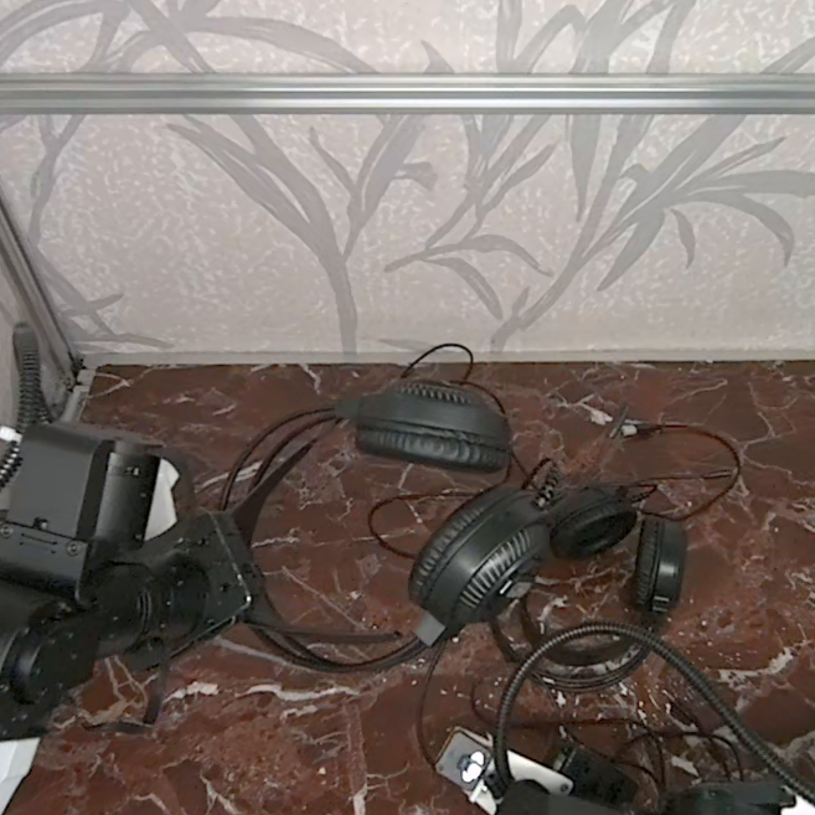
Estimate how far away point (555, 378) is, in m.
1.221
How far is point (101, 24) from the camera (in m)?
0.926
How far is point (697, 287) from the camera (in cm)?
120.0
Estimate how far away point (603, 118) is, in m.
1.015
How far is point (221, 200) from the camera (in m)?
1.088
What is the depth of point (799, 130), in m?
1.030
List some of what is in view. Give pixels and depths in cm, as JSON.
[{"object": "small headphones black cable", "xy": [629, 429], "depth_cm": 115.1}]
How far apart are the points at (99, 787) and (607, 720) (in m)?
0.497
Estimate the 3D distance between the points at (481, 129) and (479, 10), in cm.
13.3
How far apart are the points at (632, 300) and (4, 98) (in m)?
0.771
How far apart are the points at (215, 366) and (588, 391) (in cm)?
50.3
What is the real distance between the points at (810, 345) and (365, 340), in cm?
62.5
